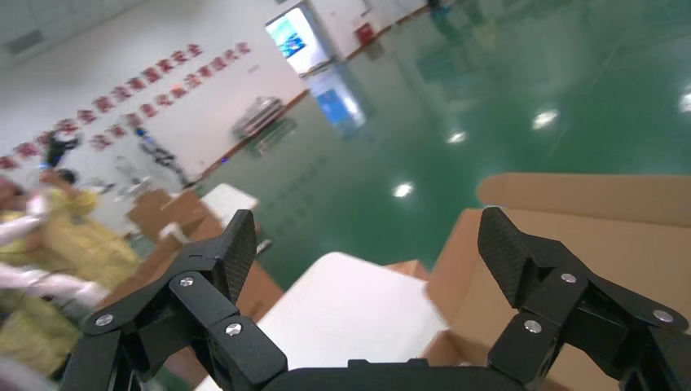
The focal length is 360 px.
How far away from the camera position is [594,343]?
0.095 meters

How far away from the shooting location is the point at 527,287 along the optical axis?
0.114 m

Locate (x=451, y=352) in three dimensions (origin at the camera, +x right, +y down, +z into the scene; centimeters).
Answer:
(12.5, 18.6, 42.9)

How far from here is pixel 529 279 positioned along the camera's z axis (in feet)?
0.371

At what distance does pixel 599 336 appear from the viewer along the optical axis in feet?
0.308

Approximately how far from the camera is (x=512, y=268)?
0.394 feet

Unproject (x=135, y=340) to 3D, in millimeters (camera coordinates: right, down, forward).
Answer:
(-53, 35, 89)

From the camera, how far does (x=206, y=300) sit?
0.301 ft

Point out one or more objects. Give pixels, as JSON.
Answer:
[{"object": "lid", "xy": [595, 198]}]

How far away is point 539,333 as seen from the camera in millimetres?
79

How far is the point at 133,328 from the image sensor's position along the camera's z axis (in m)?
0.087
